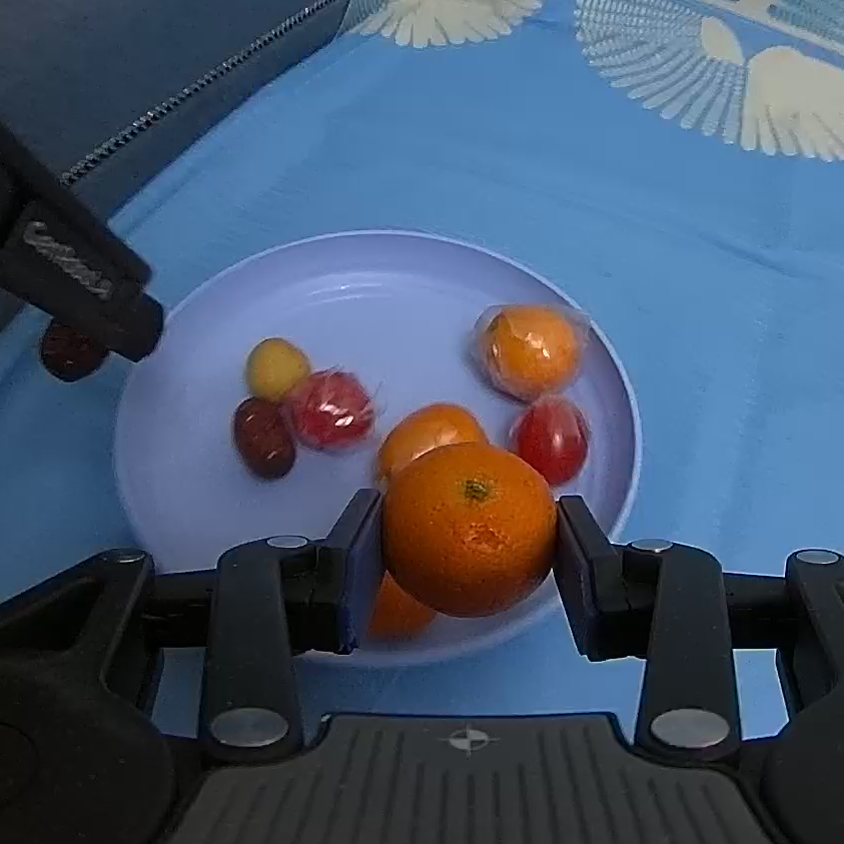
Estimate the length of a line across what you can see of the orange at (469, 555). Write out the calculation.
True span ≈ 3.3 cm
Edges: (469, 442), (469, 618)
Span in the image = 618 - 442 = 176 px
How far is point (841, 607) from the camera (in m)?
0.076
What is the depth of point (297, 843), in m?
0.043
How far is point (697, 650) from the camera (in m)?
0.071
